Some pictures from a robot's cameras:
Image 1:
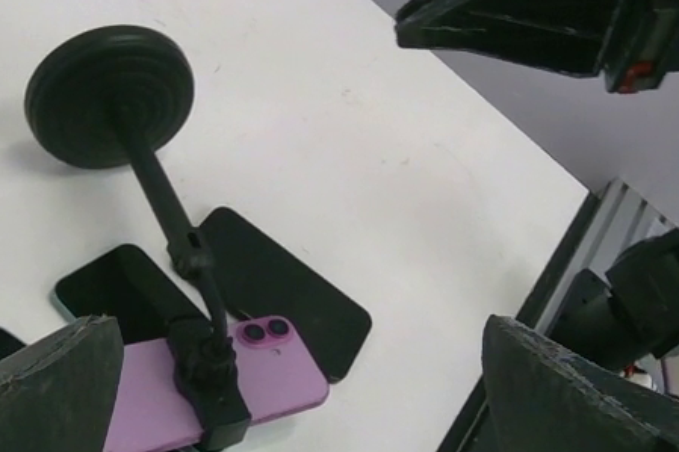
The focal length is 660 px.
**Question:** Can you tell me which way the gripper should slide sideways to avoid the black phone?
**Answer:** right

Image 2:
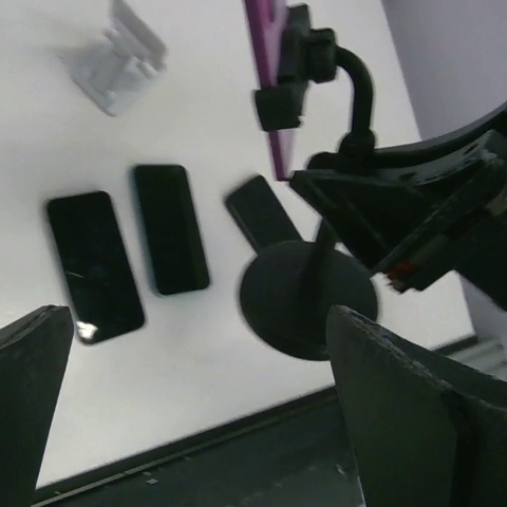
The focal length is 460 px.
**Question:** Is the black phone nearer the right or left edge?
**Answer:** left

